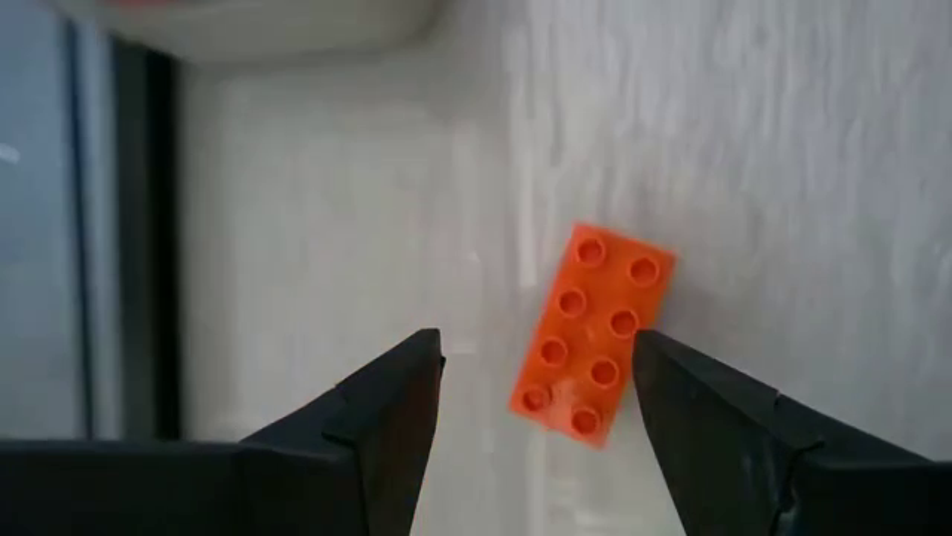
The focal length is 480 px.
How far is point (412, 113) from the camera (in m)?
0.187
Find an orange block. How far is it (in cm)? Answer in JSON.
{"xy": [613, 276], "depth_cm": 13.6}
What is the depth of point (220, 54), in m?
0.181
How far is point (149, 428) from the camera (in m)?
0.206
